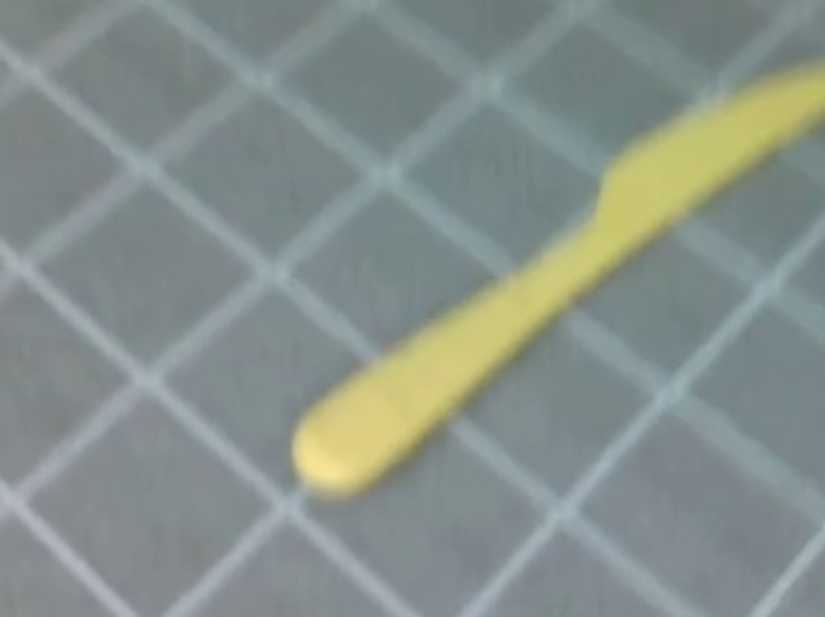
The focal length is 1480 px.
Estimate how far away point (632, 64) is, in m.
0.41
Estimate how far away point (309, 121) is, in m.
0.40
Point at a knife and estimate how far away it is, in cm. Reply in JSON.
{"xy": [569, 270], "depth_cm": 37.0}
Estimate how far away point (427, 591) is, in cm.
32.9
